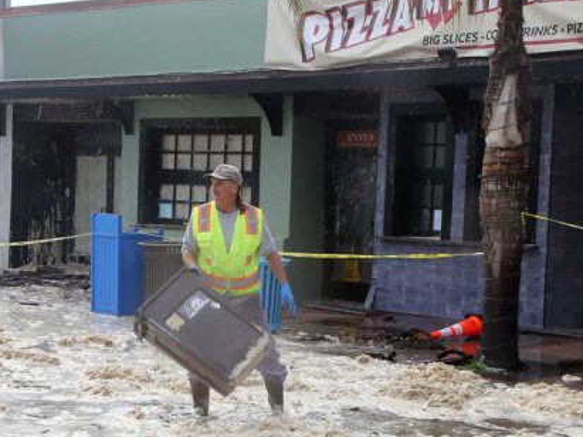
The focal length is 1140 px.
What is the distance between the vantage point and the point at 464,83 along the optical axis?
1345cm

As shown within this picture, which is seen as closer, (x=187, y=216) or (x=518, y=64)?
(x=518, y=64)

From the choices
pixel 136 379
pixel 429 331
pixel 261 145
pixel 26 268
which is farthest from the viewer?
pixel 26 268

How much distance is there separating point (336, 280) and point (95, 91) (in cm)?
464

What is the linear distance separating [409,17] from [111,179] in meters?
7.46

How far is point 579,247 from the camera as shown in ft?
45.7

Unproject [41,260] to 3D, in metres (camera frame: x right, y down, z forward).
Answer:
(-4.48, 0.75, 20.45)

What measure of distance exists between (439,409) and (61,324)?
579cm

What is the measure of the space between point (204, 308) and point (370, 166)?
8.70 metres

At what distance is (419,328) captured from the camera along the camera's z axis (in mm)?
13485

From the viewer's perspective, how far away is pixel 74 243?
2079cm

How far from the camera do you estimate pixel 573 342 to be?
1291 centimetres

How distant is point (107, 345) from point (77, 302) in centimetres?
397

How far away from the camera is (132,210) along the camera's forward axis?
18259 mm

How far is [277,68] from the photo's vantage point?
15.8m

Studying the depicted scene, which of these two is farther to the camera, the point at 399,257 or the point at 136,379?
the point at 399,257

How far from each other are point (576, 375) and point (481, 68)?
4.10 metres

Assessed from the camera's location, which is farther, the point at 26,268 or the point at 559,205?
the point at 26,268

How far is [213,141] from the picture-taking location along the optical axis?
17485 millimetres

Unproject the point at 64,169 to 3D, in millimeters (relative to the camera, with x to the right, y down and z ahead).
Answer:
(-4143, -893, 20795)

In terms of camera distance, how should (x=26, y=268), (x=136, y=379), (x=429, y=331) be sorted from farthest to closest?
(x=26, y=268) > (x=429, y=331) > (x=136, y=379)

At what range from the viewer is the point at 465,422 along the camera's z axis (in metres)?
8.40

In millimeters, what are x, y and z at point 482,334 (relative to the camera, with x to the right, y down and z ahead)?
(1786, 1079, 10731)
